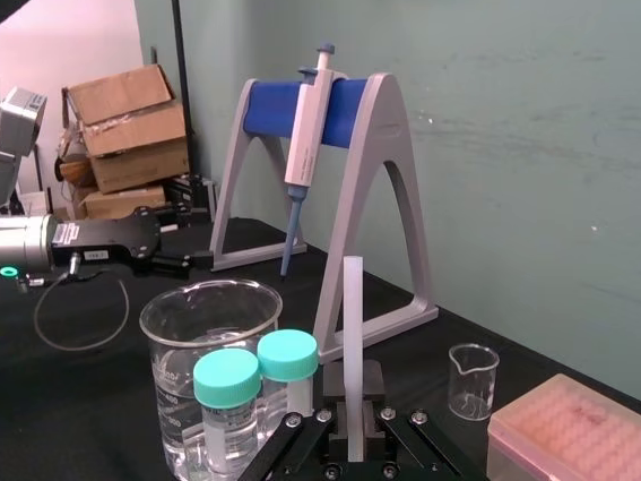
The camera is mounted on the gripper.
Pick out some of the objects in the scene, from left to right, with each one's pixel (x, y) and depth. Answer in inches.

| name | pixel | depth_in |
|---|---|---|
| cardboard box | [97, 205] | 67.0 |
| cardboard box | [131, 123] | 68.8 |
| glass beaker | [182, 325] | 13.2 |
| vial with turquoise cap | [227, 381] | 8.7 |
| vial with turquoise cap | [287, 359] | 9.3 |
| pipette | [314, 92] | 17.7 |
| gray pipette stand | [381, 136] | 16.4 |
| glass beaker | [473, 367] | 14.7 |

